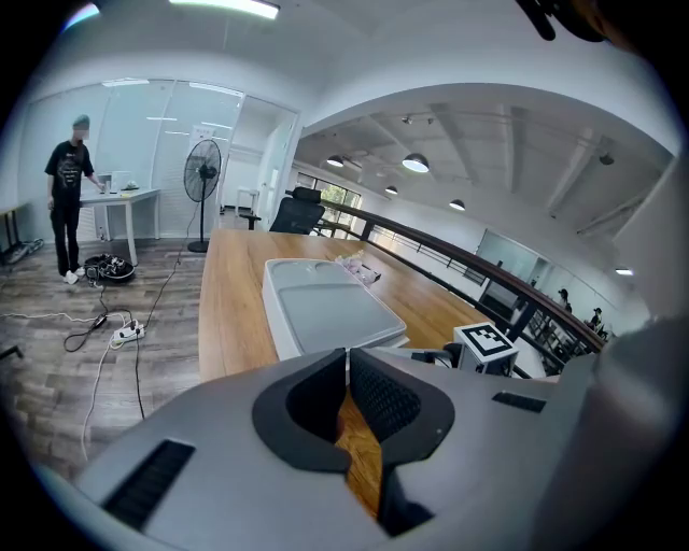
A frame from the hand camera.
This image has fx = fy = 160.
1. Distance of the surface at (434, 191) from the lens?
15.8 feet
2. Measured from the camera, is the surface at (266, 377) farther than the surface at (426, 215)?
no
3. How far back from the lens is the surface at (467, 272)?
14.9 feet
